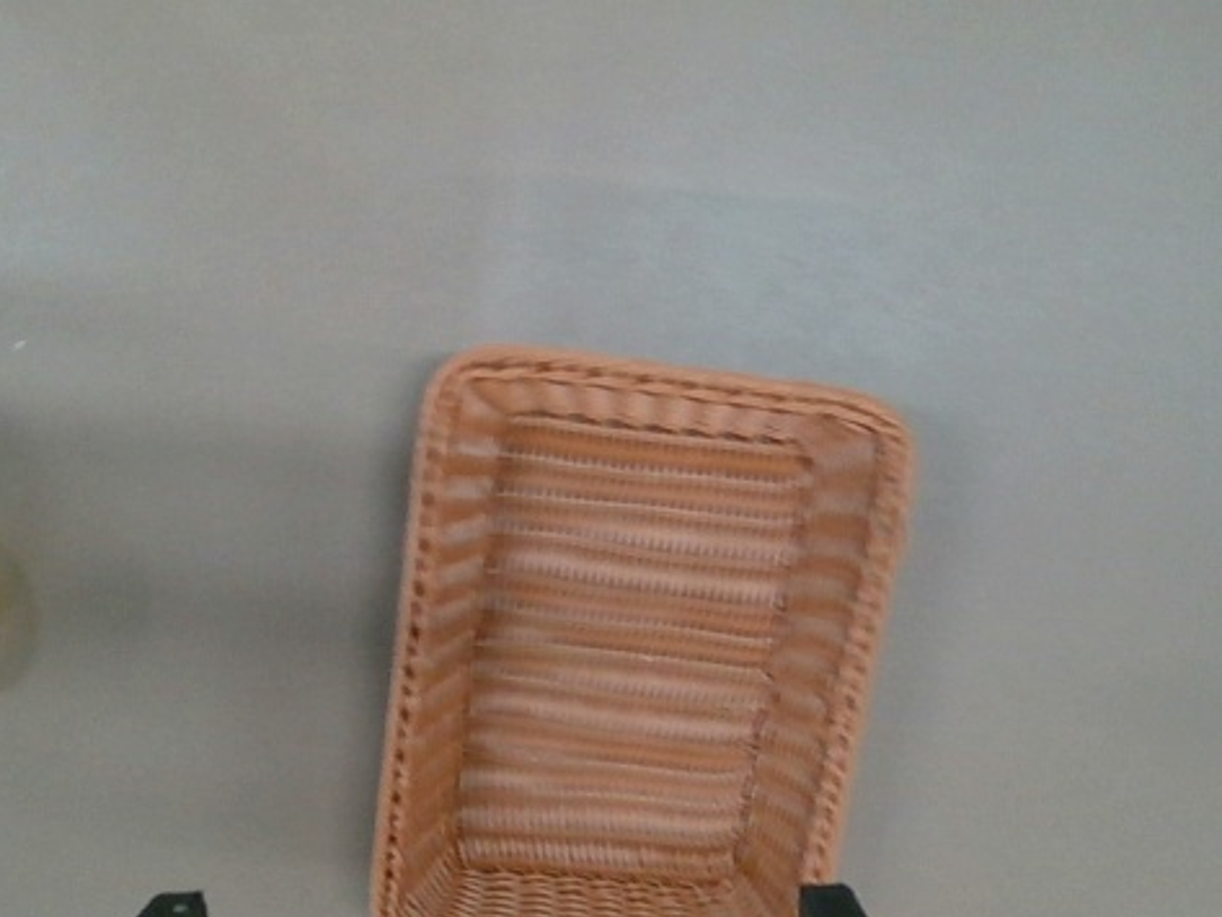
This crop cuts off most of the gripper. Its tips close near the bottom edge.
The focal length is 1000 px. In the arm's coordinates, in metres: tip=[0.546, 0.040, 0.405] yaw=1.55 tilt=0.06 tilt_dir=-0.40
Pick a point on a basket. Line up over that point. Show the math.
Basket: at (654, 551)
Going straight down, the gripper lands at: (561, 522)
Gap right in the image ≈ 0.051 m
Gap up in the image ≈ -0.017 m
Image right, in the arm's axes = (cos(yaw), sin(yaw)) = (cos(1.55), sin(1.55)) = (0.021, 1.000)
Image up, in the arm's axes = (-sin(yaw), cos(yaw)) = (-1.000, 0.021)
Move = gap right * image right + gap up * image up = 0.051 * (0.021, 1.000) + (-0.017) * (-1.000, 0.021) = (0.018, 0.051) m
New position = tip + move = (0.546, 0.040) + (0.018, 0.051) = (0.564, 0.091) m
Length of the move = sqrt(0.018^2 + 0.051^2) = 0.054 m
Lined up to begin with (within 0.02 m)? 0.054 >= 0.02, so no
